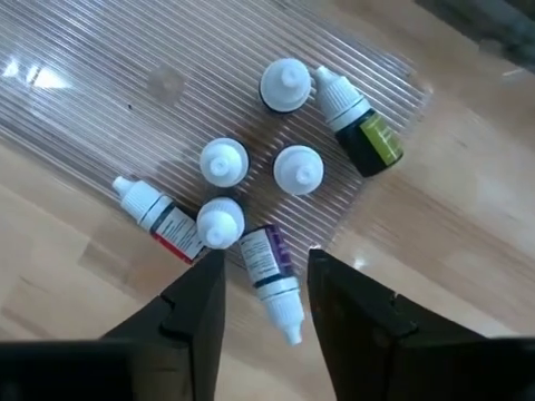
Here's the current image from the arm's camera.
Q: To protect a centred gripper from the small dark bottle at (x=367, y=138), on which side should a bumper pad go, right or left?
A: Right.
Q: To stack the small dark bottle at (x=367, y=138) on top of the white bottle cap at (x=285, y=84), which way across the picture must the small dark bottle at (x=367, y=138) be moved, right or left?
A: Left.
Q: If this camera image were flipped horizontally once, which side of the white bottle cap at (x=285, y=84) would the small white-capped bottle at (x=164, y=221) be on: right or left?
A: Right.
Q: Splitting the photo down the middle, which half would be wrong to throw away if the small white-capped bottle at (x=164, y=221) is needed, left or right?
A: Left.
